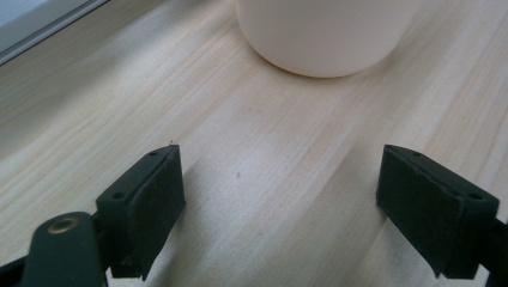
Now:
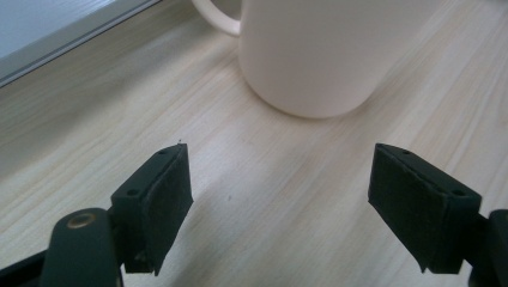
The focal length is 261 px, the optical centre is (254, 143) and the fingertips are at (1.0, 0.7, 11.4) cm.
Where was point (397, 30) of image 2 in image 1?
out of view
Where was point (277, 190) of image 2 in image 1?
[294, 162]
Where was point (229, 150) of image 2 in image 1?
[235, 121]
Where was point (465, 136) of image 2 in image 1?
out of view
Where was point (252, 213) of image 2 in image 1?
[266, 190]
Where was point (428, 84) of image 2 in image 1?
[465, 31]
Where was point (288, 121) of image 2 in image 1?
[302, 83]
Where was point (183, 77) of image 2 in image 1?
[179, 49]
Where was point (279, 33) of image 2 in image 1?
out of view
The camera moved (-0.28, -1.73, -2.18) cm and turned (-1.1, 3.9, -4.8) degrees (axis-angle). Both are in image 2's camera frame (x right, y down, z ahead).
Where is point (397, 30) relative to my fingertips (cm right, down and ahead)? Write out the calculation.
In image 1: out of view, so can't triangulate
Estimated depth ~ 10.1 cm
Right of the camera = (x - centre x) * depth / focal length = (397 - 254) * 10.1 / 261 = 5.5 cm
Down from the camera = (y - centre y) * depth / focal length = (30 - 143) * 10.1 / 261 = -4.4 cm
Offset = (right, down, depth) - fingertips = (5.5, -4.4, 10.1) - (1.0, 0.7, 11.4) = (4.5, -5.1, -1.3) cm
If I closed now, would that point be between the fingertips? no
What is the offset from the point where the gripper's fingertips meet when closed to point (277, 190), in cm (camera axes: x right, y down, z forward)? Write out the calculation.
In image 1: (294, 162)
Lens distortion: small
Without the rotation = (294, 162) rotated by (1.1, -3.9, 4.8) degrees = (274, 159)
Parallax in y = 159 - 190 = -31 px
Pixels from centre = 159 - 143 = 16 px
Depth = (focal length * move down - pixels from centre * move ahead) / parallax = (261 * (-1.73) - 16 * (-2.18)) / (-31) = (-451.53 - (-34.88)) / (-31) = -416.65 / (-31) = 13.4 cm
Right of the camera = (x - centre x) * depth / focal length = (277 - 254) * 13.4 / 261 = 1.2 cm
Down from the camera = (y - centre y) * depth / focal length = (190 - 143) * 13.4 / 261 = 2.4 cm
Offset = (right, down, depth) - fingertips = (1.2, 2.4, 13.4) - (1.0, 0.7, 11.4) = (0.2, 1.7, 2.0) cm
If I closed now, would that point be between the fingertips? no
